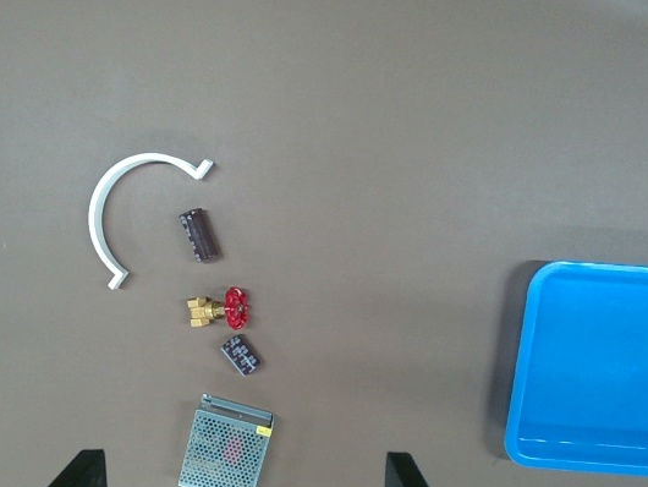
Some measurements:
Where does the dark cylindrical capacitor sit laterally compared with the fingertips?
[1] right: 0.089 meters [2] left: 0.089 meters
[2]
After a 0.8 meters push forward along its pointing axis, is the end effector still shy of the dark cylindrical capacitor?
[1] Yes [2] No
[2]
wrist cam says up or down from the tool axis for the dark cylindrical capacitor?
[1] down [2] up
[2]
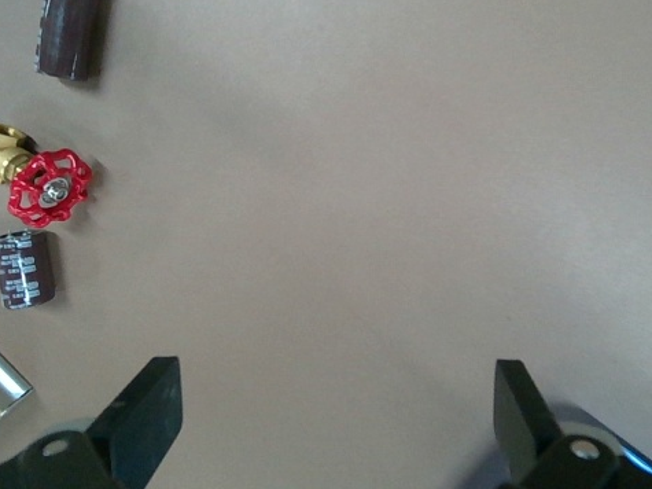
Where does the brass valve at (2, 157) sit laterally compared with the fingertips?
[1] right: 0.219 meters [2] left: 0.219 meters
[2]
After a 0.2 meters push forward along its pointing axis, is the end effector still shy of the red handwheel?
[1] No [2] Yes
[1]
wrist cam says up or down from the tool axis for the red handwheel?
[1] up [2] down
[1]
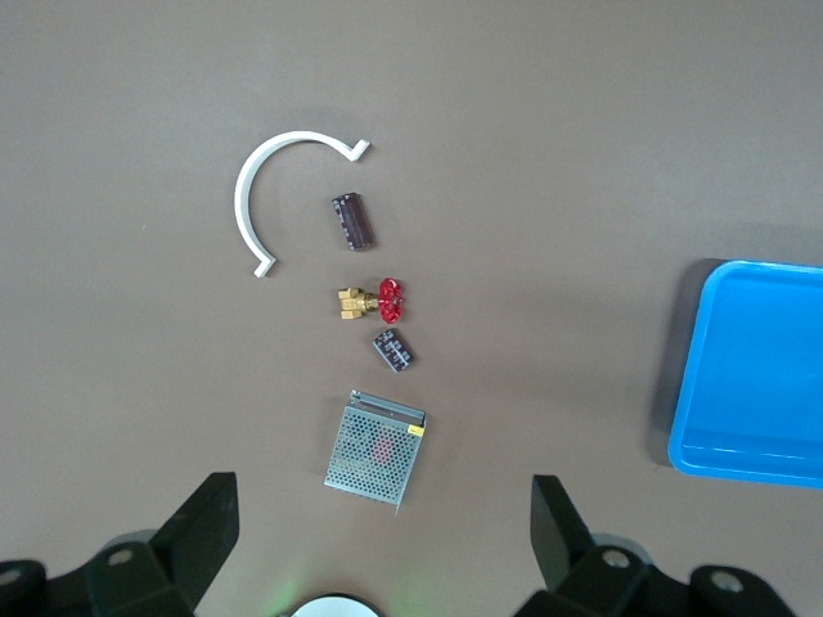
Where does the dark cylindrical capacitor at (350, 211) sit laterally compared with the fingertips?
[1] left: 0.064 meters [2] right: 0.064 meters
[1]
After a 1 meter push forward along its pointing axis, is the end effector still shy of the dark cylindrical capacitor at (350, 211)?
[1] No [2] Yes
[1]
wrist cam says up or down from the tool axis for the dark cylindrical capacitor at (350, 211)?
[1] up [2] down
[1]
